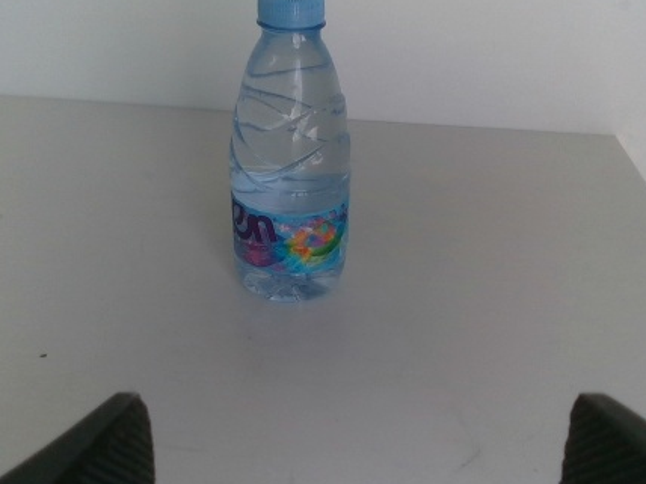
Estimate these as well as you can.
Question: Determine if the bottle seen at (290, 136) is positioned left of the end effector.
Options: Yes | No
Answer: Yes

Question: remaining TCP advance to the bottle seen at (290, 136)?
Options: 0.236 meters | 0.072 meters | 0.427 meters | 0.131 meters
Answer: 0.236 meters

